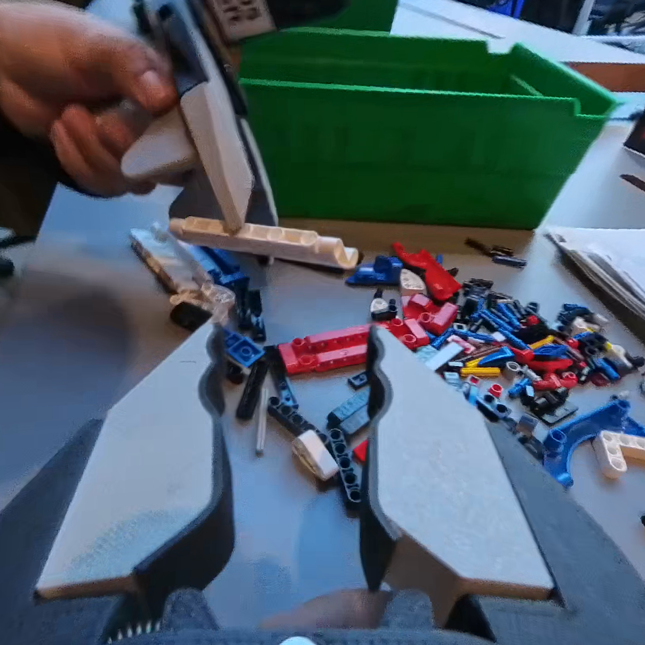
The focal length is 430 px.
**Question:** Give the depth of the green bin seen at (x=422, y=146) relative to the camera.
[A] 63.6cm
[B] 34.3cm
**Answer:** B

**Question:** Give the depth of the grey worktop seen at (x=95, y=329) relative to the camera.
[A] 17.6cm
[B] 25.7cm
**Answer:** B

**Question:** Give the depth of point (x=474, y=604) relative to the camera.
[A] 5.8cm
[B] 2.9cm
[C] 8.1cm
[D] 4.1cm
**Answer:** A

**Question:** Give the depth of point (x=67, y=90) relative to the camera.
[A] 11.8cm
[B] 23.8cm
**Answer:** B

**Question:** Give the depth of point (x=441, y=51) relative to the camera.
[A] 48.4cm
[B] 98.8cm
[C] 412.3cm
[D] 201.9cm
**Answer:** A

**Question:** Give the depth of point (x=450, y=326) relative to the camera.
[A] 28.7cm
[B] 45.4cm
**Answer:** A

